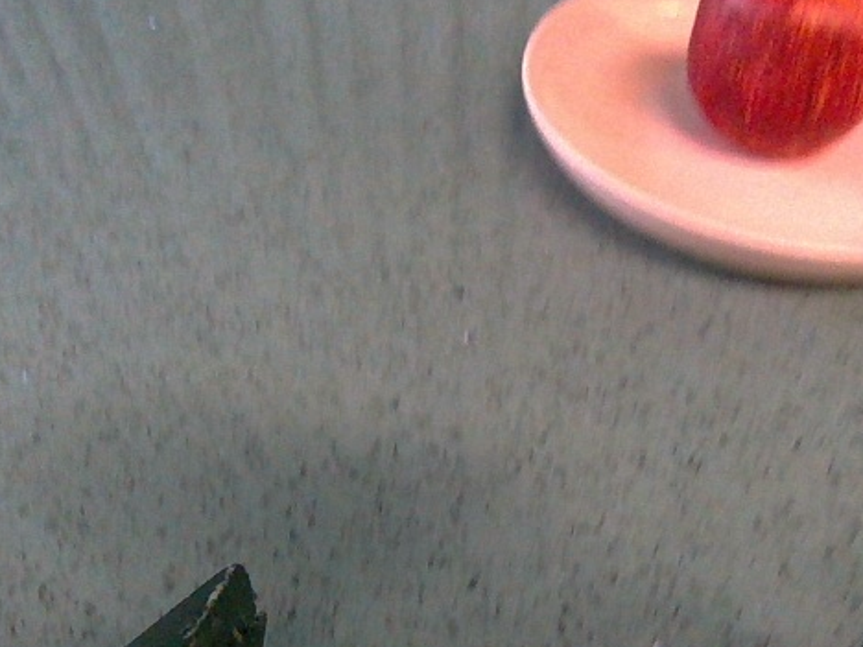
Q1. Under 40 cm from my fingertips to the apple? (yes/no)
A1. Yes

